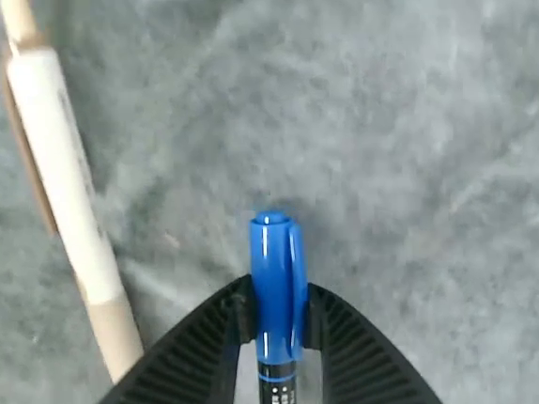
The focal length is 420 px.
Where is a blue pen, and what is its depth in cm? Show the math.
Position in the image: (278, 272)
Edge pixels: (258, 332), (303, 329)
Size in pixels = sqrt((303 - 258)^2 + (332 - 329)^2) = 45 px
Actual size ≈ 1.2 cm
Distance from the camera = focal length * actual size / size in pixels = 420 * 1.2 / 45 = 11.2 cm
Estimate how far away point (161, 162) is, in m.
0.111
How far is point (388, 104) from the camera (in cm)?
10.4
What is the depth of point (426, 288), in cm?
12.4
